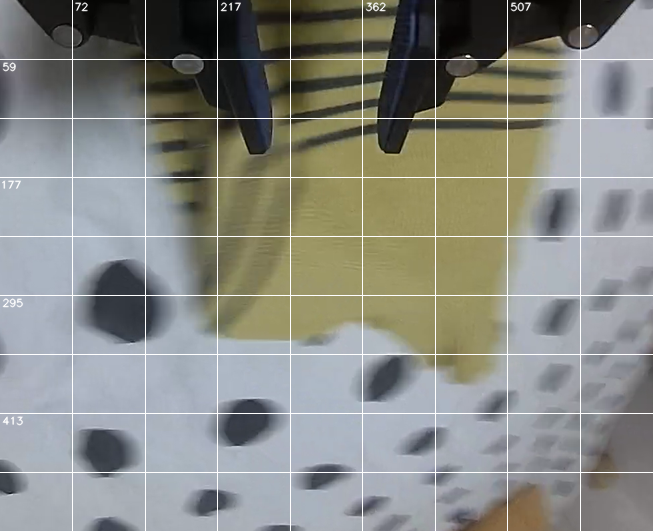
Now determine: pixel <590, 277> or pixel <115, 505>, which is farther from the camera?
pixel <590, 277>

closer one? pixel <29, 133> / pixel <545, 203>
pixel <29, 133>

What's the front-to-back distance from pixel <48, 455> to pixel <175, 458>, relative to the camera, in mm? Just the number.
66

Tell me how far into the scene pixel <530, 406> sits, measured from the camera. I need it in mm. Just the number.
617

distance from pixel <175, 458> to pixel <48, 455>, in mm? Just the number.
126

